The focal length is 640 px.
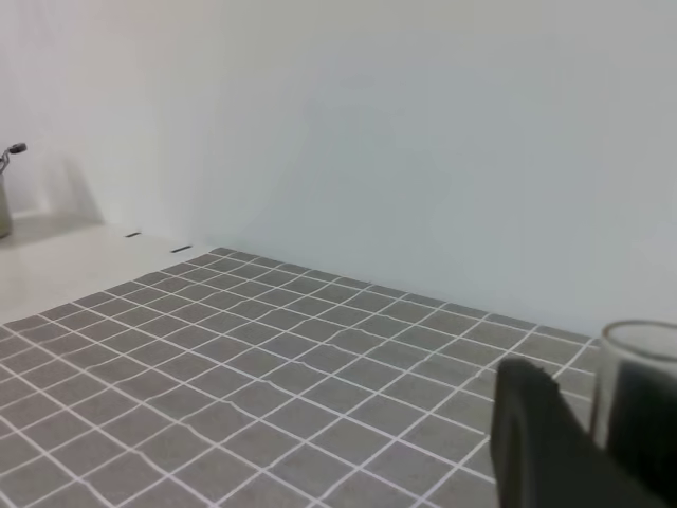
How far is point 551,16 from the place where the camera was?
49.5 centimetres

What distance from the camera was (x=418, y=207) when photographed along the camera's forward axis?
638 mm

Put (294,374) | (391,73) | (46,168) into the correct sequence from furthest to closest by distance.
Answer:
(46,168) > (391,73) > (294,374)

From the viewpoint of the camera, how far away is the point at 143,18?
0.86 meters

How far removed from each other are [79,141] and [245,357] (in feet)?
2.33

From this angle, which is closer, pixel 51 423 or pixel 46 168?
pixel 51 423

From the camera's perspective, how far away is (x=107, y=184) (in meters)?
1.08

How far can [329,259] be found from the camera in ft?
2.46

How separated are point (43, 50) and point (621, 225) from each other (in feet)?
3.21

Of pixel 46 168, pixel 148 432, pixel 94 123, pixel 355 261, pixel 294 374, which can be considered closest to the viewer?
pixel 148 432

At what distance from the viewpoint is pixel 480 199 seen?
586 mm

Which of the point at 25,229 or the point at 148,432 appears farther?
the point at 25,229

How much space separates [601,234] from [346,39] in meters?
0.31

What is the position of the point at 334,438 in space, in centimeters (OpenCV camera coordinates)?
(0.5, 11.3, 43.6)

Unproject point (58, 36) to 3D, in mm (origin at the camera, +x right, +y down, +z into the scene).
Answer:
(-432, -380, 1046)

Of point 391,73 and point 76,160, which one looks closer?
point 391,73

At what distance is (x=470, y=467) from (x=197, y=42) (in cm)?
62.1

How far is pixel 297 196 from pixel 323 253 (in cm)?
7.4

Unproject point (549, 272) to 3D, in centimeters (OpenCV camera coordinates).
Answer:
(19.3, 0.0, 56.1)

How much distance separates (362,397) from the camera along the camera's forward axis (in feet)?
1.58

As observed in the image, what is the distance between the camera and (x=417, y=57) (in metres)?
0.59

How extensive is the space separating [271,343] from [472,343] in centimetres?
17.8

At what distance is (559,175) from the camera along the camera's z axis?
1.738 feet
